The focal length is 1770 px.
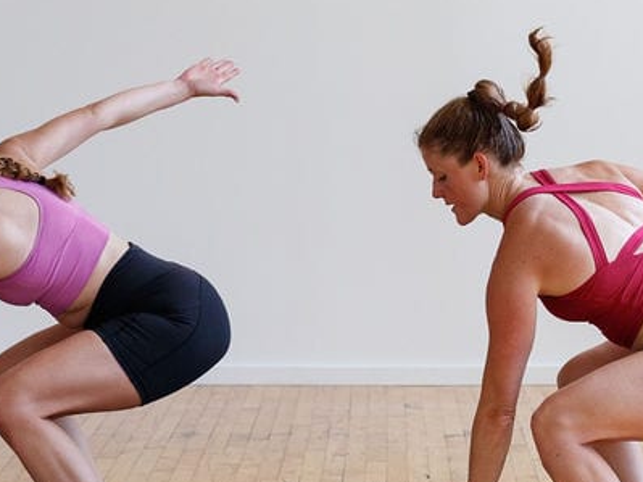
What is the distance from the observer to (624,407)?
3290mm

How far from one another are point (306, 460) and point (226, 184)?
1391 mm

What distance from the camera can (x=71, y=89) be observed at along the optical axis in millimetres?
6179

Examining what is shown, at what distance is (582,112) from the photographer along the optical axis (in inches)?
240

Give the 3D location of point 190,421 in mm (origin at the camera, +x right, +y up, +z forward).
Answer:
(-415, -574, 5679)

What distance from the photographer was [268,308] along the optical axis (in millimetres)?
6225

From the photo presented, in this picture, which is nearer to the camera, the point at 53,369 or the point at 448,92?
the point at 53,369

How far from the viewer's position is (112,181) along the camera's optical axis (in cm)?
621

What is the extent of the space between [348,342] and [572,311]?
112 inches

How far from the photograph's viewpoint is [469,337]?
20.3 feet

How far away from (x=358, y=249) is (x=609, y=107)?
1.00 m

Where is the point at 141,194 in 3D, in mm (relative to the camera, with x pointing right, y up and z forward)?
(-631, 164, 6214)

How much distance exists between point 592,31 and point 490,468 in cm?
306

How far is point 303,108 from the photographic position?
6.15 m

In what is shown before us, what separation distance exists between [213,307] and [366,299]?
2.47 meters

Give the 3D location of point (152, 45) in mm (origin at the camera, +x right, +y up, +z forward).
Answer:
(-588, 678, 6148)

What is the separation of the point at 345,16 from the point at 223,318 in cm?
253

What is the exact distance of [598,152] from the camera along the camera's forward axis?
6156 millimetres

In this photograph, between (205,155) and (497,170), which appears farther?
(205,155)

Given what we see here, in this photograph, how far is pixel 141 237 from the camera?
623 cm
